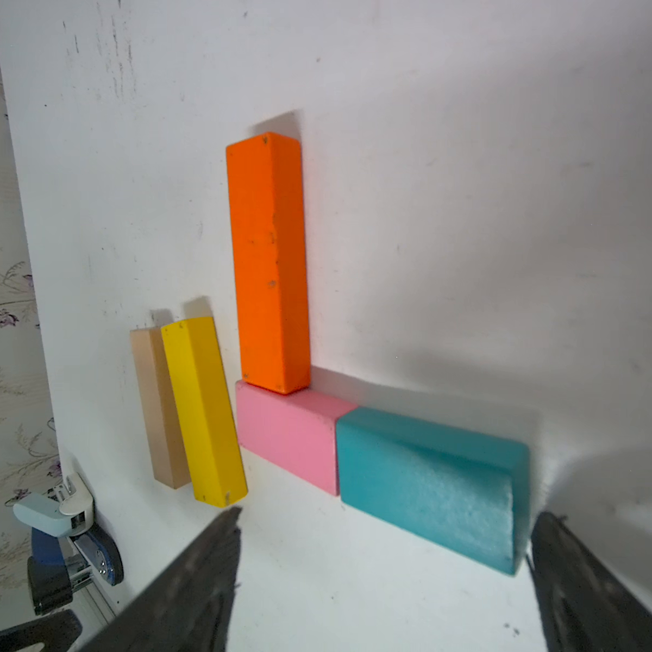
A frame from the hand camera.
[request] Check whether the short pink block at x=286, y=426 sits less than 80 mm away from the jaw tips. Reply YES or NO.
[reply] YES
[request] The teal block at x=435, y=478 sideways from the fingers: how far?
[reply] 12 mm right
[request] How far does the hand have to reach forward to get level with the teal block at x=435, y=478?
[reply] 11 mm
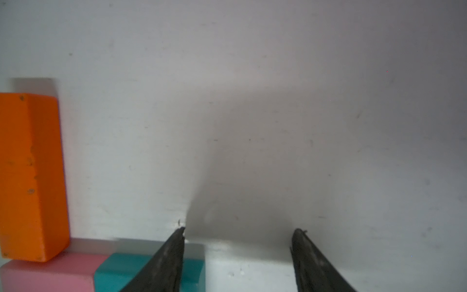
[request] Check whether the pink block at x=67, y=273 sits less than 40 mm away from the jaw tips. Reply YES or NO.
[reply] NO
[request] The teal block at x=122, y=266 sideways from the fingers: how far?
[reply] 68 mm left
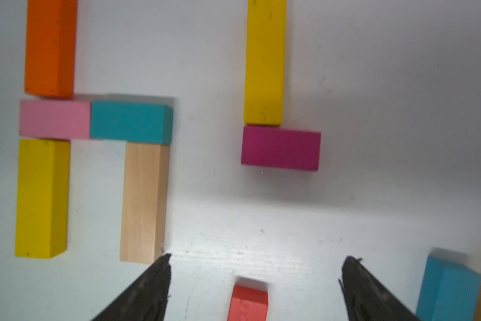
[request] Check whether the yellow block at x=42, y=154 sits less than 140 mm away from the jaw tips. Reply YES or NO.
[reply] NO
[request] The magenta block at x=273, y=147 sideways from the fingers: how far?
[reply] 12 mm right
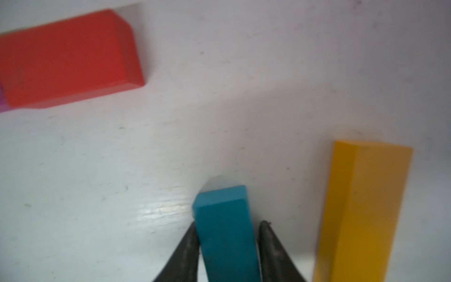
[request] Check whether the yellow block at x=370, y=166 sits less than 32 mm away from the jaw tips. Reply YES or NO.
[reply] NO
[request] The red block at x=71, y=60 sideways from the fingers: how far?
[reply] 76 mm left
